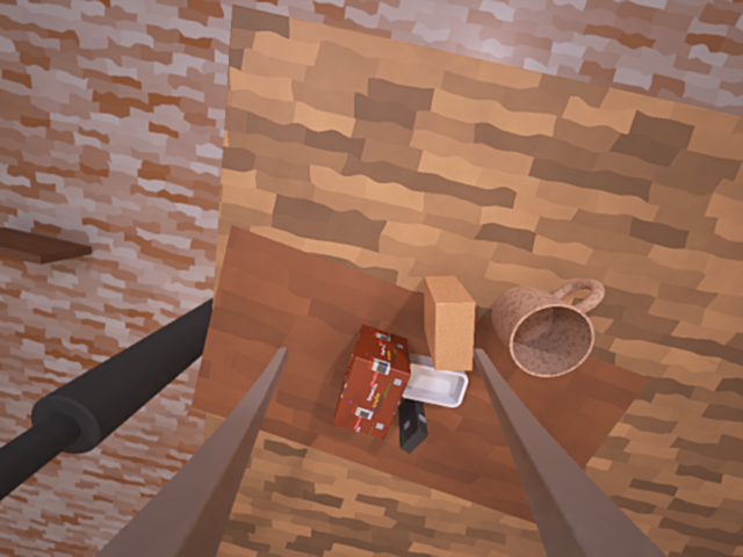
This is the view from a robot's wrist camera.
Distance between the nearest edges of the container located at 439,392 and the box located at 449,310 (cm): 3.2
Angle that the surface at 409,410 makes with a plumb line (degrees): 0
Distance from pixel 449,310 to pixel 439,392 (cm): 15.5
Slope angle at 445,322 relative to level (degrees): 0
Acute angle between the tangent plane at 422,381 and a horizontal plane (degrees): 1
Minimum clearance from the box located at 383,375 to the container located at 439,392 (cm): 0.5
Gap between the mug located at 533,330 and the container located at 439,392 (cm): 5.3
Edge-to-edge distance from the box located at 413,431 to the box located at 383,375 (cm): 2.4
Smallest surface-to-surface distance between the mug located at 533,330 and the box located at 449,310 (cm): 3.6
